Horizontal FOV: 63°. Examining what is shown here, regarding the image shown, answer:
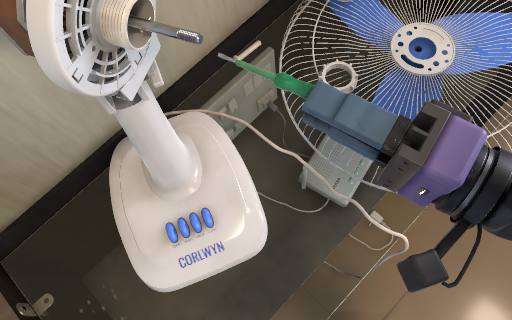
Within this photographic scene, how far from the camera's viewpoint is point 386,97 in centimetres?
68.4

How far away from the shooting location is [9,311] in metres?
0.573

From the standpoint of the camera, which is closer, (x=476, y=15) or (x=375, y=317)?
(x=476, y=15)

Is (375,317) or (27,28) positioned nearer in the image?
(27,28)

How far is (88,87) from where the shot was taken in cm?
31.0

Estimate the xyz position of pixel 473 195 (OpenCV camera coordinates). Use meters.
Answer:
(0.161, 0.026, 0.310)

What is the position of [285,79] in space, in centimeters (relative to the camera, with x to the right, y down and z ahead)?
(2.6, -7.2, 37.3)

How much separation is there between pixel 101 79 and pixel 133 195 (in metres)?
0.312

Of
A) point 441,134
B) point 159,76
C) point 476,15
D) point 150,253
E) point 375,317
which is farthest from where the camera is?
point 375,317

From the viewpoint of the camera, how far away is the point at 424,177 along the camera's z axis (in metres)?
0.311

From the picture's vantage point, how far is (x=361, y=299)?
1.242 metres

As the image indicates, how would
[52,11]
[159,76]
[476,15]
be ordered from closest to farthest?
[52,11] → [159,76] → [476,15]

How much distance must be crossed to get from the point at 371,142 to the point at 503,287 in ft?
3.784

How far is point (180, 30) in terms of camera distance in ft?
0.972

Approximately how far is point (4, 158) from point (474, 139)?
20.67 inches

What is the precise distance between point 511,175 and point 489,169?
0.069 ft

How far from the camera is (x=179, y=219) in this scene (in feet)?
1.928

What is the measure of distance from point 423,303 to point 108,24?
3.999ft

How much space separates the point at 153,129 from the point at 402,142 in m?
0.280

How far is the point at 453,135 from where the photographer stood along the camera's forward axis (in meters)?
0.302

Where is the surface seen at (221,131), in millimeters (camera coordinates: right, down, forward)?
(-53, -44, 641)

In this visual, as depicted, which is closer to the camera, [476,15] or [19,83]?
[19,83]

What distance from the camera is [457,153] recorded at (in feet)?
0.978
